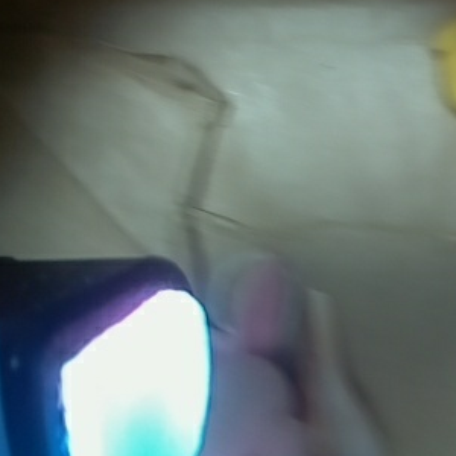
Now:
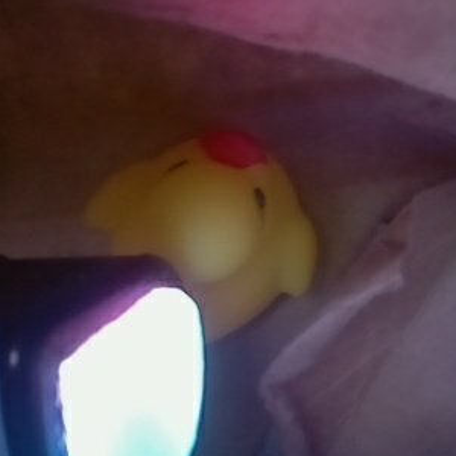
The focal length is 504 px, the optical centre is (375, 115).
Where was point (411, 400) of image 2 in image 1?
out of view
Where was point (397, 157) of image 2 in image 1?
out of view
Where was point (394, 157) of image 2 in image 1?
out of view
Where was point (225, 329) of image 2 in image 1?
out of view
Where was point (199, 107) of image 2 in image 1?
out of view
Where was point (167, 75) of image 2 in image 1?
out of view
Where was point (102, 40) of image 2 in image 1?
out of view
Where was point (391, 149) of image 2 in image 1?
out of view
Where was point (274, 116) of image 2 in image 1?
out of view
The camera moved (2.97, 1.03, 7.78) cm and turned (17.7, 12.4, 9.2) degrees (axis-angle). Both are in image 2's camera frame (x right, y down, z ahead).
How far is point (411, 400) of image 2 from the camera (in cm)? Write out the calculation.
Match in image 1: out of view, so can't triangulate
Depth ~ 8.6 cm
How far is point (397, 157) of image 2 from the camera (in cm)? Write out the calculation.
Match in image 1: out of view, so can't triangulate
Depth ~ 10.1 cm
